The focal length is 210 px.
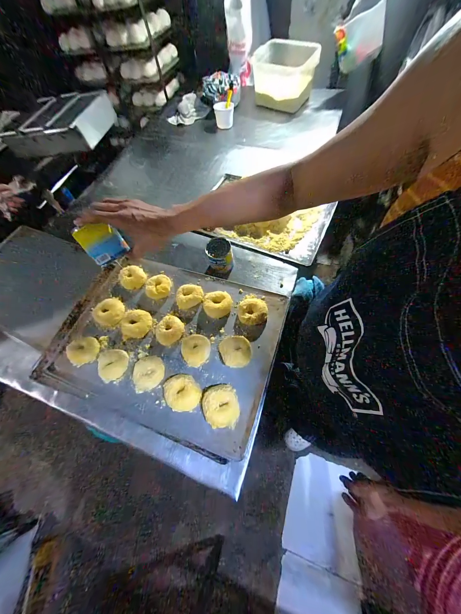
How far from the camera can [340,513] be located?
1.164m

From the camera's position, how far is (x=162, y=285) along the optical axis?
50.6cm

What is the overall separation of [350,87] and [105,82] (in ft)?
4.545

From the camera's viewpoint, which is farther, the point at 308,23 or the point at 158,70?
the point at 158,70

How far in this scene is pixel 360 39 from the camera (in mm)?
852

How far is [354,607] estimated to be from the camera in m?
0.886

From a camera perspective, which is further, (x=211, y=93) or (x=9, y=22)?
(x=9, y=22)

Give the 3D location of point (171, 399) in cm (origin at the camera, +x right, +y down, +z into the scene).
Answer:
(-11.0, 17.0, 39.7)

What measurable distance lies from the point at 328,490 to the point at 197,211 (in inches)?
64.72

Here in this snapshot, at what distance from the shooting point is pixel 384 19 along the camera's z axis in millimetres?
826

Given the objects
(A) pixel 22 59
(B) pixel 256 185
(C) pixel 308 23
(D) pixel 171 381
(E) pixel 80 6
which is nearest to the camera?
(B) pixel 256 185

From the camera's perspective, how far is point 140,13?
1.089 m

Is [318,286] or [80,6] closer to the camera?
[318,286]

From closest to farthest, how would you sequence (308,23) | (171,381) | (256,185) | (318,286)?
(256,185)
(171,381)
(318,286)
(308,23)

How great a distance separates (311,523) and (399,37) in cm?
229.3

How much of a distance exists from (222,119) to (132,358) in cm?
112.9

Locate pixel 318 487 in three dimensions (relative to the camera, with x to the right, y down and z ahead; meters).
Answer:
(0.518, 1.069, 1.267)

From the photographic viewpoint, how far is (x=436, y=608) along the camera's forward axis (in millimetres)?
440

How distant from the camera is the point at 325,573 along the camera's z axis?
3.167ft

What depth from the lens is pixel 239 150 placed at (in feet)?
3.012

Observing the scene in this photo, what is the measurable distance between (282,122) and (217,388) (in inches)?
49.91

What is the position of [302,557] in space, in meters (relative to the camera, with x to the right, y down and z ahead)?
(0.335, 1.173, 1.003)

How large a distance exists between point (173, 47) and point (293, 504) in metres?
2.707
